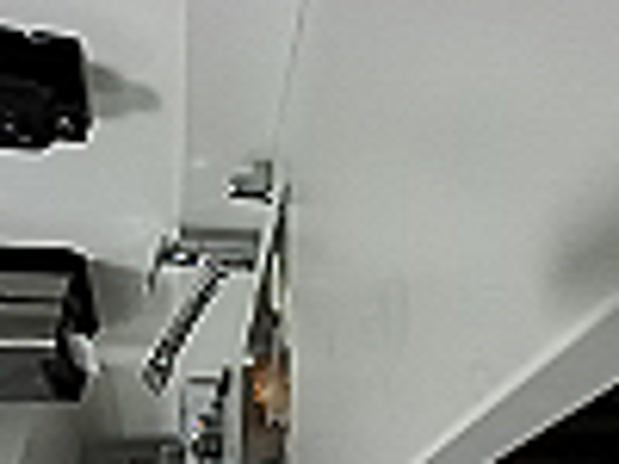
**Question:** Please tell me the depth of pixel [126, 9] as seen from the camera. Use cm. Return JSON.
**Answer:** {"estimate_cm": 81.3}

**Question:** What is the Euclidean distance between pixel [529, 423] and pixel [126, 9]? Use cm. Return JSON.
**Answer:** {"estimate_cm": 79.4}

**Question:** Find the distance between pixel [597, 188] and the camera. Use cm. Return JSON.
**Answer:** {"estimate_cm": 15.0}

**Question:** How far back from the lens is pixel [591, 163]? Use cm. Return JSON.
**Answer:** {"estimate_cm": 15.2}

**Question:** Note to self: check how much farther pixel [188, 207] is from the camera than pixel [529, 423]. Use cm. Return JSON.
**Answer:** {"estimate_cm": 89.1}

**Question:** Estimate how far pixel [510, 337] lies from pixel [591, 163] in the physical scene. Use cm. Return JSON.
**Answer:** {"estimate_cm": 7.1}

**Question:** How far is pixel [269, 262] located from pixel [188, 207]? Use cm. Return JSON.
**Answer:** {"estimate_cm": 18.4}

